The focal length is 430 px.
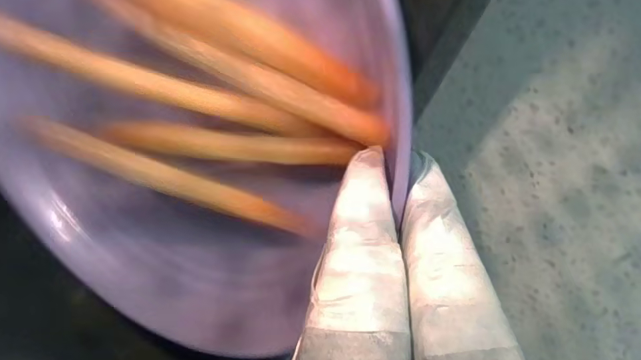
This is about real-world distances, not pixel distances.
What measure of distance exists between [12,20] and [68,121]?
0.136 ft

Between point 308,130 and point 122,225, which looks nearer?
point 308,130

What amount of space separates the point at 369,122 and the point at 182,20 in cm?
6.9

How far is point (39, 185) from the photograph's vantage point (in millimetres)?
197

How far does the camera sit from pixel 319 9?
131 millimetres

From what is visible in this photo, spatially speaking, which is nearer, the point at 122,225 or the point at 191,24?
the point at 191,24

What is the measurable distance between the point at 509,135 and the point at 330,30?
8.5 cm

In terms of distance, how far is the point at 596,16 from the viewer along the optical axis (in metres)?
0.136

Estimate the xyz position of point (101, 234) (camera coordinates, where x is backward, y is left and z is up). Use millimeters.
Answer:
(-201, 99, -25)

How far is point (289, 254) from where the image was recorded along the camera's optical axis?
0.173 meters

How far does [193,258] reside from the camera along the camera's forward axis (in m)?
0.195

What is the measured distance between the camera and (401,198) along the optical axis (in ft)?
0.353

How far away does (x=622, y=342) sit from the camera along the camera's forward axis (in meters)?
0.167

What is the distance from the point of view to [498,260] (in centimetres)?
18.9

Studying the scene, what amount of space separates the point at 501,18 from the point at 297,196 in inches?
3.94

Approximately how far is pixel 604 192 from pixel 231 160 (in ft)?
0.469

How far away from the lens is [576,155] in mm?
156

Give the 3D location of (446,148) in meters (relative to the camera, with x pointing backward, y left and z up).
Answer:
(-0.183, -0.055, 0.014)

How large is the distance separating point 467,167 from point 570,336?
0.289 feet

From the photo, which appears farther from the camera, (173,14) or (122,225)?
(122,225)

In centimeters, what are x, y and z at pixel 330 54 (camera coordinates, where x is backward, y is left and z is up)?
(-13.4, -0.3, 3.9)
